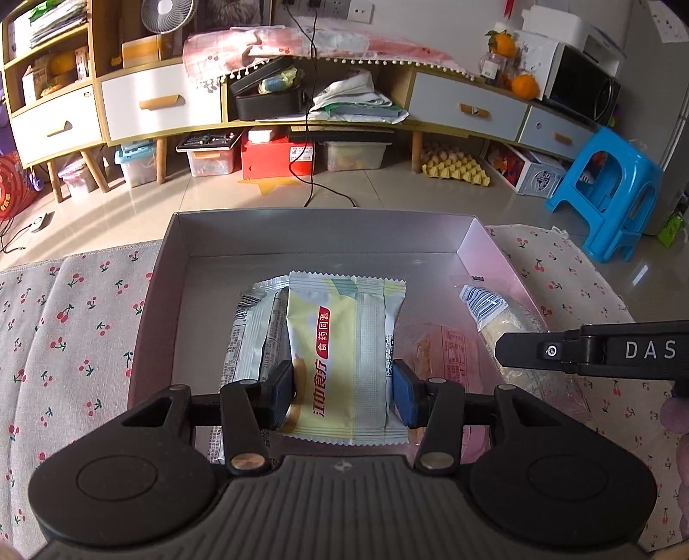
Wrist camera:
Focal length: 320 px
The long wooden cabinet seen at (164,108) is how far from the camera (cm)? 67.8 cm.
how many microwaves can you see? there's just one microwave.
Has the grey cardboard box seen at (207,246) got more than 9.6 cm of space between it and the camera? Yes.
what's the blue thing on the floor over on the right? it's a blue plastic stool.
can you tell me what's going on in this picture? a black gripper is holding a wrapped snack over an open box with a few other packets in it, with drawers and household stuff in the background.
